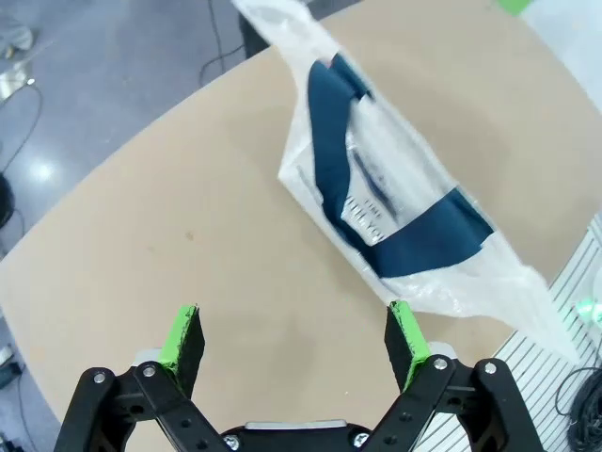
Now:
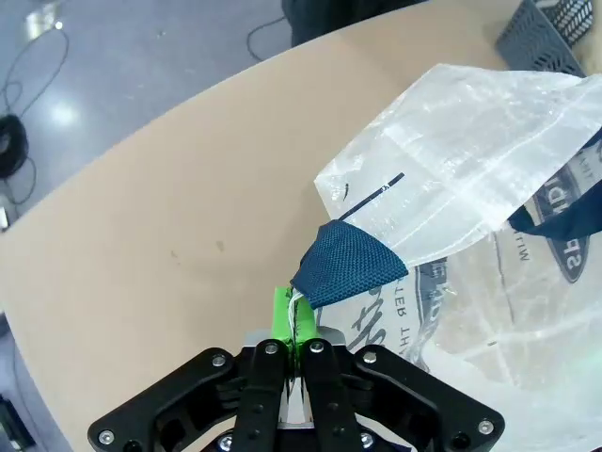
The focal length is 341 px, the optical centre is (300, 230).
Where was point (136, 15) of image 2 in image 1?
[101, 63]
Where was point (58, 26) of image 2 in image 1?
[30, 82]
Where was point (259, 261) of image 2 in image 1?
[222, 242]
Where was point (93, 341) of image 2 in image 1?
[91, 337]
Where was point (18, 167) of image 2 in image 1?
[7, 219]
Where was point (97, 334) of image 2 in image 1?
[93, 330]
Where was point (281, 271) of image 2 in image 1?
[242, 248]
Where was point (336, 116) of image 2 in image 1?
[273, 116]
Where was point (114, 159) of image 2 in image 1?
[95, 179]
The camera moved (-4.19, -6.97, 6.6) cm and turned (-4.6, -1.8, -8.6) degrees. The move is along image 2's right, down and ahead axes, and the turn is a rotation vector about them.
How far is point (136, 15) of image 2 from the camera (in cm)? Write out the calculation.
Match in image 1: (101, 63)
Lens distortion: too large to triangulate
Estimated depth ≈ 142.8 cm
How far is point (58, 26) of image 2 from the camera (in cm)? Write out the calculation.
Match in image 1: (30, 82)
Lens distortion: too large to triangulate
Estimated depth ≈ 143.9 cm
